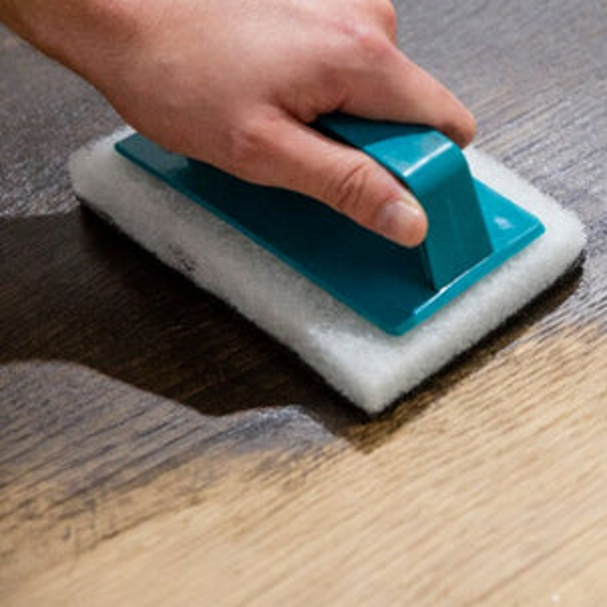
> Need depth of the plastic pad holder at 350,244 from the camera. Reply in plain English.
The distance between the lens and the plastic pad holder at 350,244 is 49.7 cm.
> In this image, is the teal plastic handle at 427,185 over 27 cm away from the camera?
Yes
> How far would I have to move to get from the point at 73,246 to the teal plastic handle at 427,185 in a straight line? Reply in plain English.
The vector from the point at 73,246 to the teal plastic handle at 427,185 has a length of 13.9 cm.
